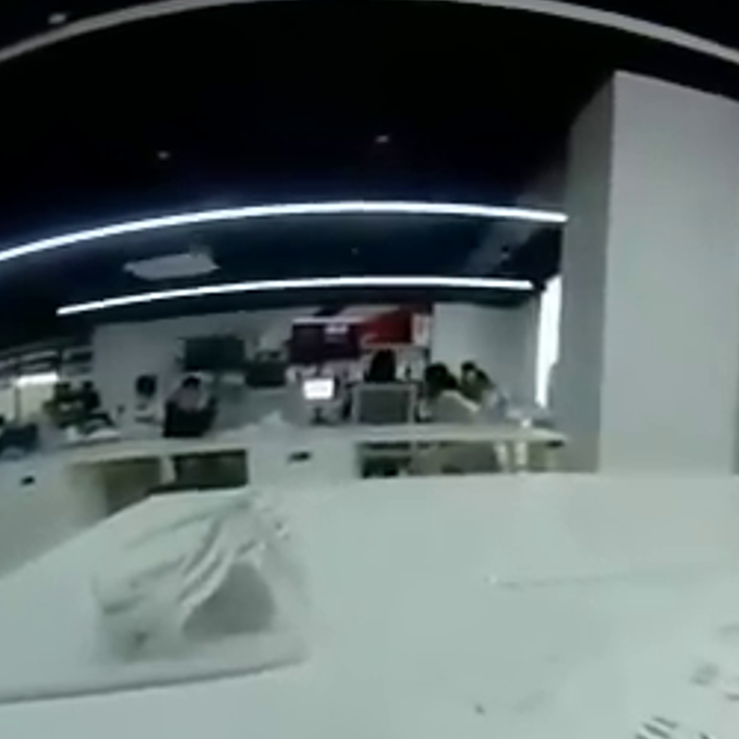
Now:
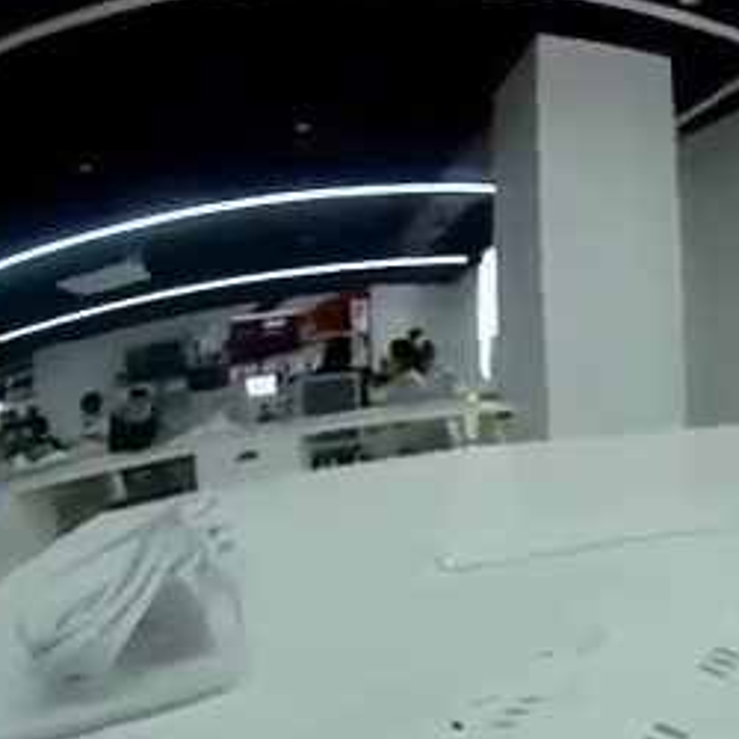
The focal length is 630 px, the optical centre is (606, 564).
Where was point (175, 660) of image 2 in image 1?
[241, 633]
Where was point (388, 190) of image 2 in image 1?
[457, 210]
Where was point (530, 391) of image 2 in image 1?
[584, 422]
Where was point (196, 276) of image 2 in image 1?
[262, 274]
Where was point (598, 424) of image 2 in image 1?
[649, 461]
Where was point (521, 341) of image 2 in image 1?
[580, 372]
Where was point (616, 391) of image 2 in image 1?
[666, 431]
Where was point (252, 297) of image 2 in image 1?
[316, 300]
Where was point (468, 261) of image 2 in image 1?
[532, 288]
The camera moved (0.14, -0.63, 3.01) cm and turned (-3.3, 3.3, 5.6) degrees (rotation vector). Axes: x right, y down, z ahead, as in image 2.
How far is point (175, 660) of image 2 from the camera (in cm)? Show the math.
Match in image 1: (241, 633)
Lens distortion: too large to triangulate
Estimated depth ≈ 23.5 cm
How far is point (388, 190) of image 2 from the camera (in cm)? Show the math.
Match in image 1: (457, 210)
Lens distortion: too large to triangulate
Estimated depth ≈ 396.4 cm
